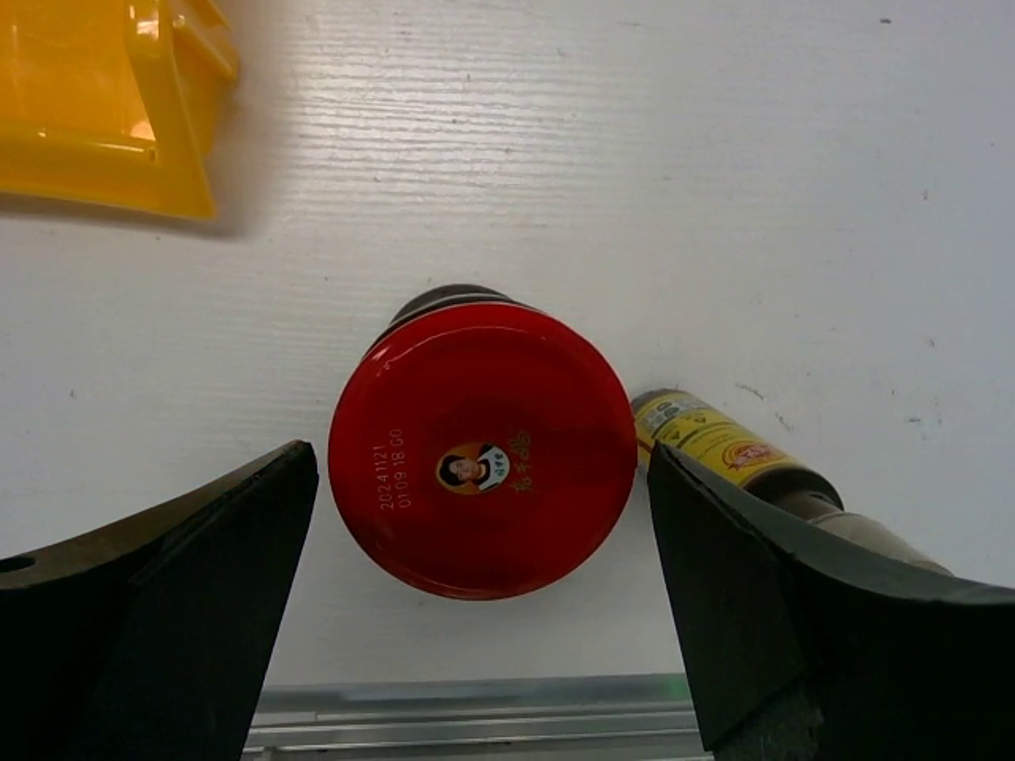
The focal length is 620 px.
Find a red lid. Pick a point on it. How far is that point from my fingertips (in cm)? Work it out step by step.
Where the fingertips would meet: at (481, 459), depth ≈ 14.9 cm
Red lid: at (484, 451), depth ≈ 13.0 cm
Ahead = object depth - fingertip depth = 13.0 - 14.9 = -1.9 cm
Right of the fingertips ≈ 0.1 cm
Down from the fingertips ≈ -0.4 cm
Straight-line distance = √(ahead² + right² + down²) = √((-1.9)² + 0.1² + (-0.4)²) = 1.9 cm
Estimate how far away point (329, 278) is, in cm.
24.9
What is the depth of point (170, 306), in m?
0.244
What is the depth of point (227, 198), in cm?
23.8
